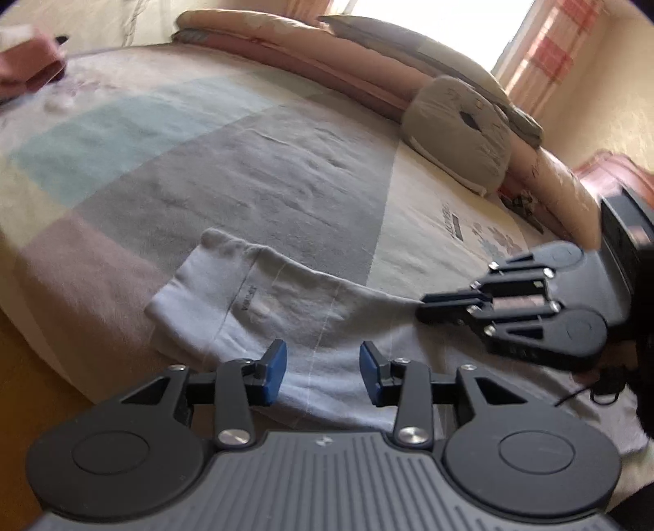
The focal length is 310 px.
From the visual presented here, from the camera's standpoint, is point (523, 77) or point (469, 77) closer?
point (469, 77)

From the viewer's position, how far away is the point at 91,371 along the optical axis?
126 millimetres

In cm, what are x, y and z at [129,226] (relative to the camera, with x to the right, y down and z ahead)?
(-14.3, -3.6, 19.1)

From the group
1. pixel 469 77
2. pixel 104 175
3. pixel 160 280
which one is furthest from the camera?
pixel 469 77

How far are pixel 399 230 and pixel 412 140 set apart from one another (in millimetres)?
424

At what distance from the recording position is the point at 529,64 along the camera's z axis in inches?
61.03

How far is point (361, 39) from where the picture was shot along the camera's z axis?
30.20 inches

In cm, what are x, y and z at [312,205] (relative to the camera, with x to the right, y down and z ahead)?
(-1.1, -7.0, 29.8)

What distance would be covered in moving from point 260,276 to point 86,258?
12.3 centimetres

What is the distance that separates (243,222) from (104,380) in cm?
16.1

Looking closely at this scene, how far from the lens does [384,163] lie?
1.568 feet

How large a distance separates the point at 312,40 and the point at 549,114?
2329 millimetres

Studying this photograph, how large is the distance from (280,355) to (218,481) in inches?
3.32

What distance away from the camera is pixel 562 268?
0.188m

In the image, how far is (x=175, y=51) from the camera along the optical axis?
0.646m

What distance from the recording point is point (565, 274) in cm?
18.2

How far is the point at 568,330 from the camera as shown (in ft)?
0.474

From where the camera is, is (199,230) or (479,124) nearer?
(199,230)

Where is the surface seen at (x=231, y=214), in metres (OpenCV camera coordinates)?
(-0.077, -0.051, 0.242)

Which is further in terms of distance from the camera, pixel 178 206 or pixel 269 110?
pixel 269 110

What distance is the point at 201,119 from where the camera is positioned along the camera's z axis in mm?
347

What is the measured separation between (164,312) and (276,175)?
21.6cm

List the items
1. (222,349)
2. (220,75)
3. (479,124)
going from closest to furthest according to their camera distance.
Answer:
(222,349), (220,75), (479,124)
